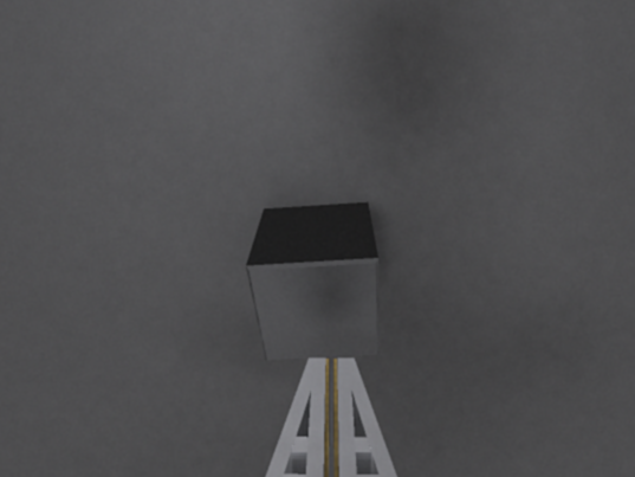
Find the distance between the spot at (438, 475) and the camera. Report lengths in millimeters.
202 millimetres
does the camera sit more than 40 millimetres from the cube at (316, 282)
yep
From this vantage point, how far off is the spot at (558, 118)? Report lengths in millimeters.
111 millimetres
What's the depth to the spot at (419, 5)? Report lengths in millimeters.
98 millimetres
